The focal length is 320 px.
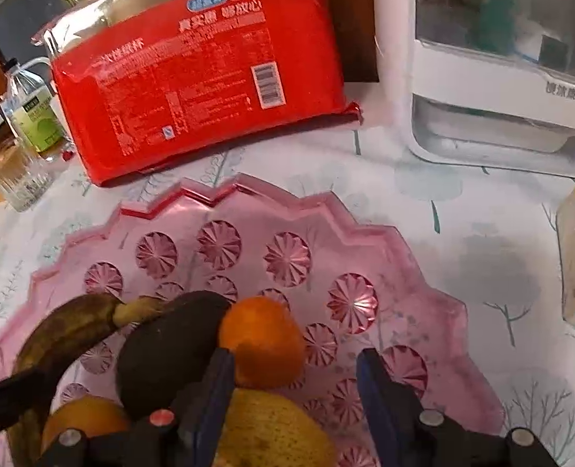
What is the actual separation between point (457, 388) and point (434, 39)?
0.675 ft

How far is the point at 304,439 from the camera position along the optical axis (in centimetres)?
10.3

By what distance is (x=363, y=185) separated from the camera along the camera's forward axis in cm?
25.7

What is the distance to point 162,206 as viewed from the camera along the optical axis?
0.184m

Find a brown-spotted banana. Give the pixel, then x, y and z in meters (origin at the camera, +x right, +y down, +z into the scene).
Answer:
[62, 336], at (-0.125, 0.052, 0.139)

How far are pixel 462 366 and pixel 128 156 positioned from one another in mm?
317

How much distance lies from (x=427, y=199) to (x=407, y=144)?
5.5 centimetres

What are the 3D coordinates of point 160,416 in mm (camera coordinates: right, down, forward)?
(-34, 48, 71)

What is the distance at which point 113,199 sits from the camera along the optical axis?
309mm

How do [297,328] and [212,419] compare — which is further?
[297,328]

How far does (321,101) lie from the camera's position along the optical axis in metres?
0.286

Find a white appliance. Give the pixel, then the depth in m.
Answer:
(521, 57), 0.160 m

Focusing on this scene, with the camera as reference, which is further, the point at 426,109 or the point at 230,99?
the point at 230,99

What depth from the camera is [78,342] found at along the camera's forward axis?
0.143m

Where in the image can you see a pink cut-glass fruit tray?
[426, 289]

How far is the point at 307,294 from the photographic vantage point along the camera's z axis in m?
0.166

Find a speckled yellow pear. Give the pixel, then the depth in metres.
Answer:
(278, 463), 0.092 metres

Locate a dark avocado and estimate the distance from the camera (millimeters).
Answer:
(168, 352), 137 millimeters

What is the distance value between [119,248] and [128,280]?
2.2 centimetres

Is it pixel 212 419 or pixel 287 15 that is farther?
pixel 287 15

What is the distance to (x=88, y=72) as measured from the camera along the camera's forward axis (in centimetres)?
23.7

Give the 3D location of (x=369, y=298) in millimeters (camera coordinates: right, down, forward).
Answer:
(38, 30, 143)
